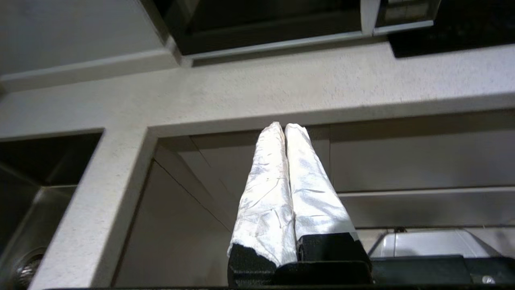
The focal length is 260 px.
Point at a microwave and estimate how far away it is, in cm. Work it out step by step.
Pixel: (217, 27)
Endpoints: (168, 29), (409, 29)
Apparent span = 409 - 168 = 241 px
Physical span ≈ 44.0 cm
Depth = focal length · physical span / apparent span = 260 · 44.0 / 241 = 47.5 cm
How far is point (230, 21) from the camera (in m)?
0.483
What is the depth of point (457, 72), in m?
0.421
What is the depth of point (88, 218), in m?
0.429
